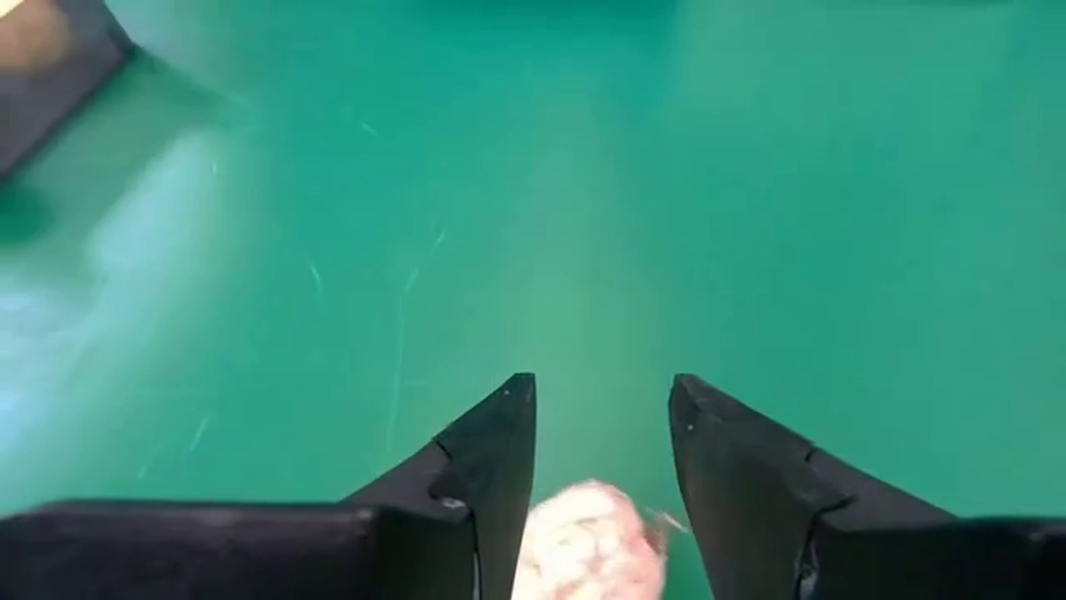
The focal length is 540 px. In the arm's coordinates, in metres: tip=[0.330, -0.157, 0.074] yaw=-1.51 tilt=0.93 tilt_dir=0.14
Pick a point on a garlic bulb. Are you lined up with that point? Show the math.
Garlic bulb: at (577, 545)
Going straight down, the gripper lands at: (596, 496)
Offset right in the image ~ -0.005 m
Offset up in the image ~ -0.020 m
Image right, in the arm's axes = (cos(yaw), sin(yaw)) = (cos(-1.51), sin(-1.51)) = (0.061, -0.998)
Image up, in the arm's axes = (-sin(yaw), cos(yaw)) = (0.998, 0.061)
Move = offset right * image right + offset up * image up = -0.005 * (0.061, -0.998) + (-0.020) * (0.998, 0.061) = (-0.020, 0.004) m
New position = tip + move = (0.330, -0.157) + (-0.020, 0.004) = (0.310, -0.153) m
Length of the move = sqrt((-0.020)**2 + 0.004**2) = 0.02040 m
Lined up (within 0.02 m)? 0.02040 >= 0.02, so no
